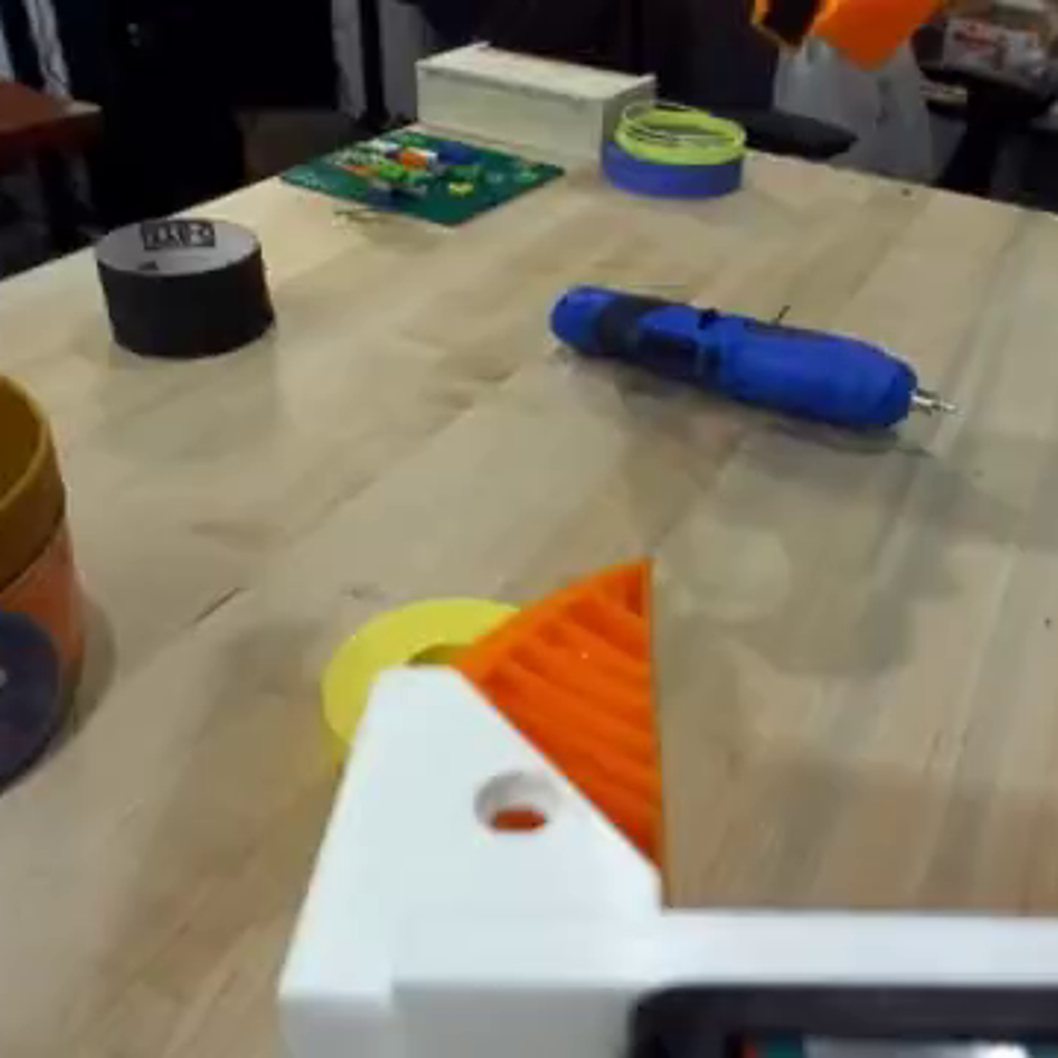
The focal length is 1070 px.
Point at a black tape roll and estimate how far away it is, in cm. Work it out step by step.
Pixel: (180, 265)
Opposite edges: (108, 302), (263, 271)
Span in pixels = sqrt((263 - 108)**2 + (302 - 271)**2) = 158 px
Actual span ~ 8.1 cm
Distance = focal length * actual span / span in pixels = 1070 * 8.1 / 158 = 54.9 cm
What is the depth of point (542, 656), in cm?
16.4
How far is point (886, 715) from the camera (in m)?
0.40
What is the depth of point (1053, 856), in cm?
35.3
